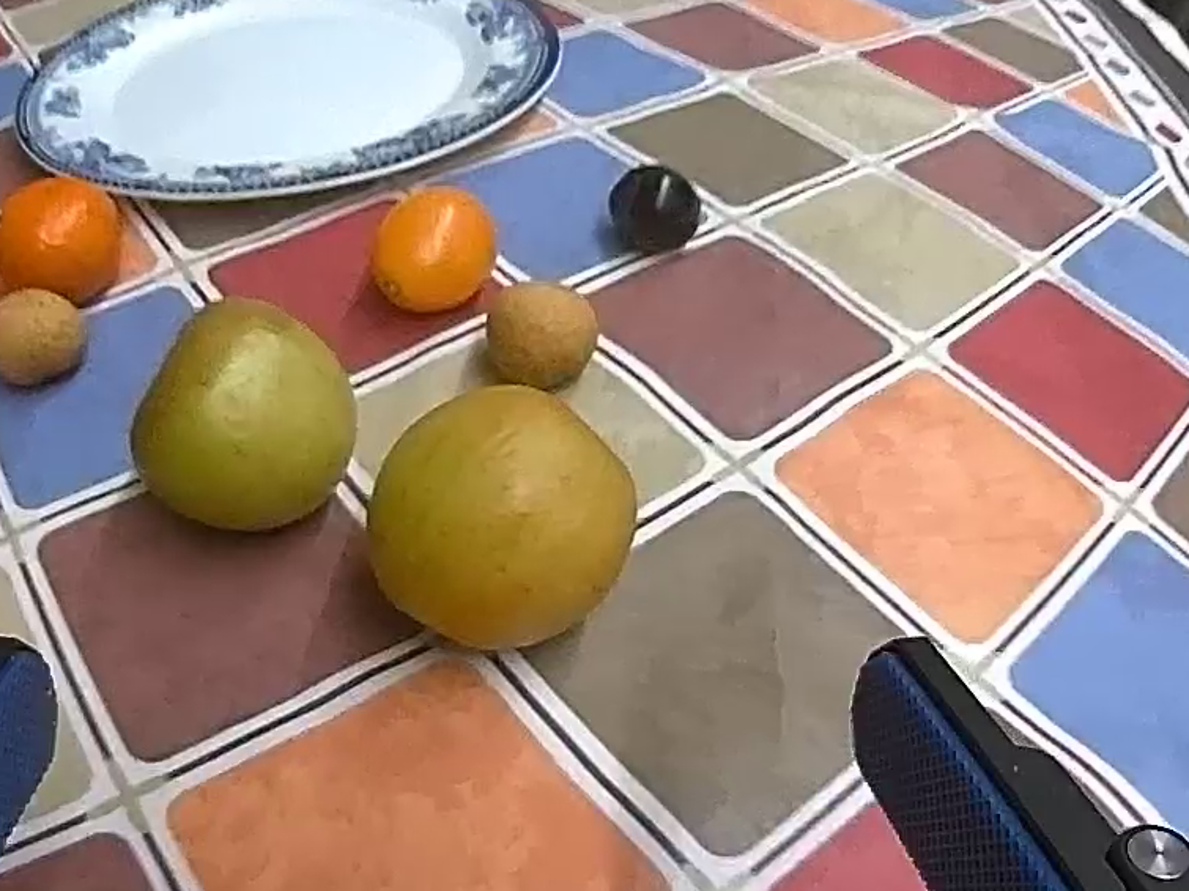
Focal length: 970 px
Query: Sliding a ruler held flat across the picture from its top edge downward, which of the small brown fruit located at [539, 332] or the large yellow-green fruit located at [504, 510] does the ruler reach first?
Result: the small brown fruit
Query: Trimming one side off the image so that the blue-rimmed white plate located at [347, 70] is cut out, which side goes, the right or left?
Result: left
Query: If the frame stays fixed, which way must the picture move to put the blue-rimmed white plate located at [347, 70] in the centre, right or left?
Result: right
